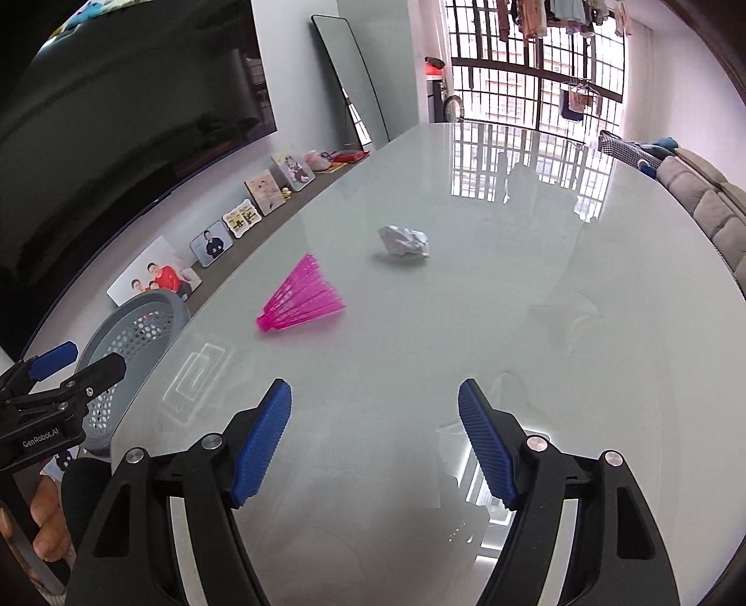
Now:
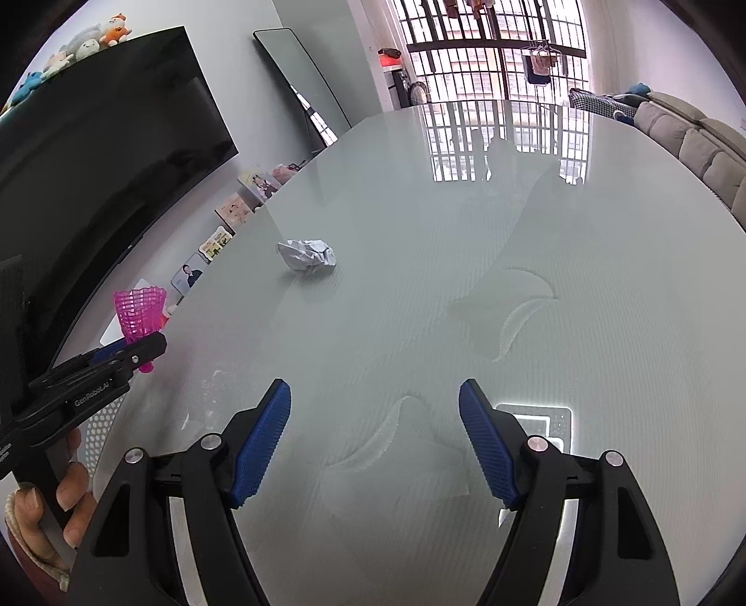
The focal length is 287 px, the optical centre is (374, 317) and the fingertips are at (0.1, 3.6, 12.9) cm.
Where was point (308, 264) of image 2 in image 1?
[408, 251]
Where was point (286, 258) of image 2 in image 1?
[388, 242]
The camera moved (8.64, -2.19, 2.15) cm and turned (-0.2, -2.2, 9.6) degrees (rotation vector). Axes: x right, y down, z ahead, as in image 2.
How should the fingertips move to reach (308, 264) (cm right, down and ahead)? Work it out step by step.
Match in image 1: (408, 251)
Lens distortion: small
Without the rotation = (408, 251) rotated by (0.2, 2.2, -9.6) degrees = (408, 244)
Shift in x = 408 - 308 = 100 px
Pixels from centre = 408 - 374 = 34 px
Depth = (focal length * move right - pixels from centre * move ahead) / shift = (287 * 8.64 - 34 * 2.15) / 100 = (2479.68 - 73.1) / 100 = 2406.58 / 100 = 24.1 cm
Right of the camera: about -5.7 cm
Down from the camera: about -4.6 cm
From the fingertips = (right, down, depth) - fingertips = (-5.7, -4.6, 24.1) - (0.1, 3.6, 12.9) = (-5.8, -8.2, 11.2) cm
Between the fingers? no
